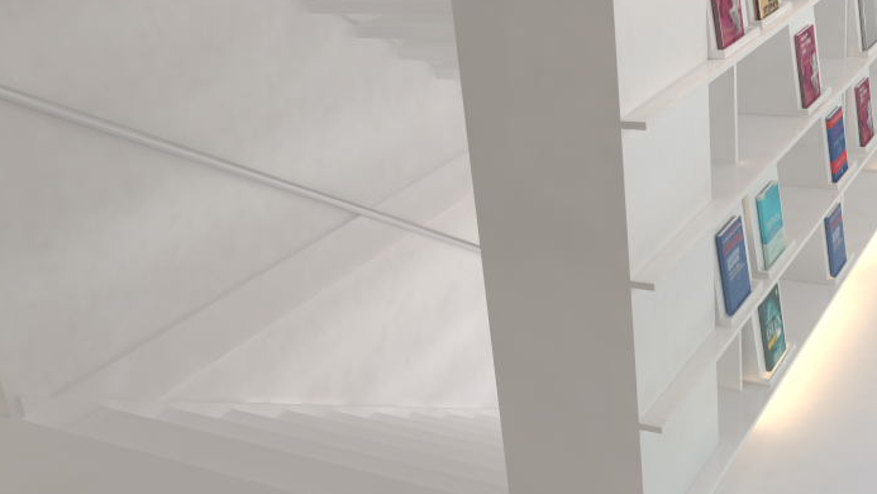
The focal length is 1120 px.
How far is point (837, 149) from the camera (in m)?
3.549
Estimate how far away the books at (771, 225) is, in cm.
302.3
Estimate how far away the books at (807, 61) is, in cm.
316.6
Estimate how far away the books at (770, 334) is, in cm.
315.5
